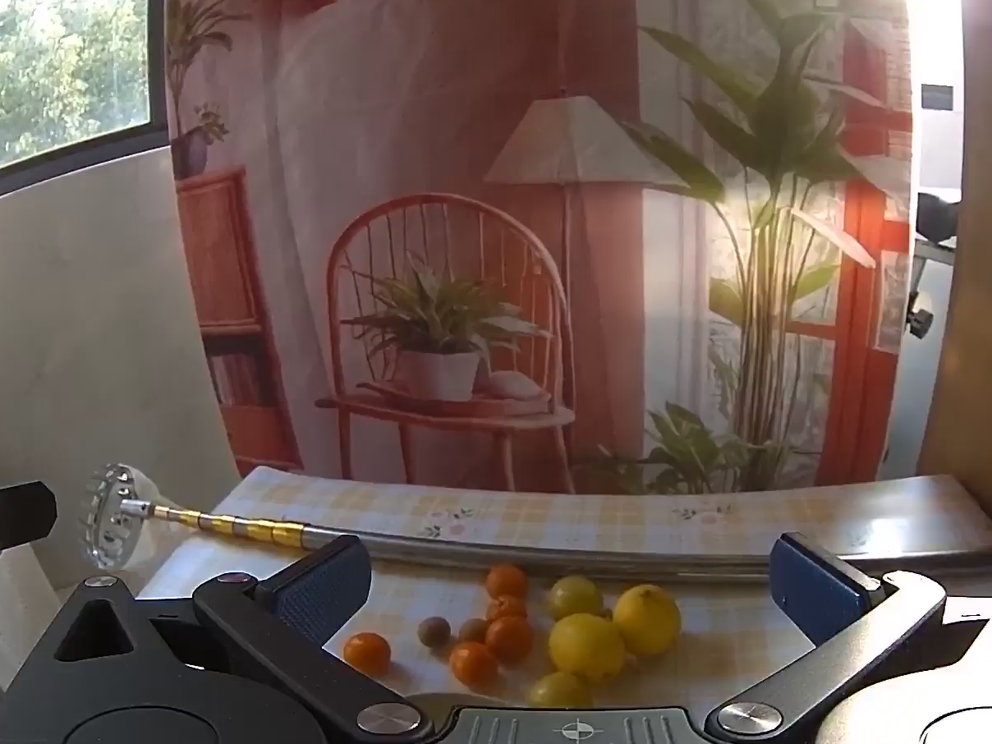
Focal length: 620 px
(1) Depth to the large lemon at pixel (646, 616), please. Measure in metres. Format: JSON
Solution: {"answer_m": 0.450}
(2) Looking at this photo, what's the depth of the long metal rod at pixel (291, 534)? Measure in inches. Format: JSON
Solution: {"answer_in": 23.6}
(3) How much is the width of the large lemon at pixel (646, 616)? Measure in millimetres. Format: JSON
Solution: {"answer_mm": 49}
